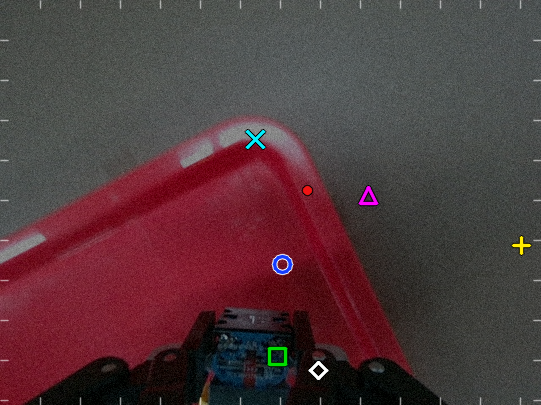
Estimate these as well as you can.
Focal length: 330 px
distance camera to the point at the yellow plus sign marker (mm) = 209
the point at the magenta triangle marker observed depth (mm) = 211
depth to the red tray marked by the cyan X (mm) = 189
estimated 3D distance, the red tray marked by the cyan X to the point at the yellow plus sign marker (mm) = 183
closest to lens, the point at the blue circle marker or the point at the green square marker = point at the green square marker
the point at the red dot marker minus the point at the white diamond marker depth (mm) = 82
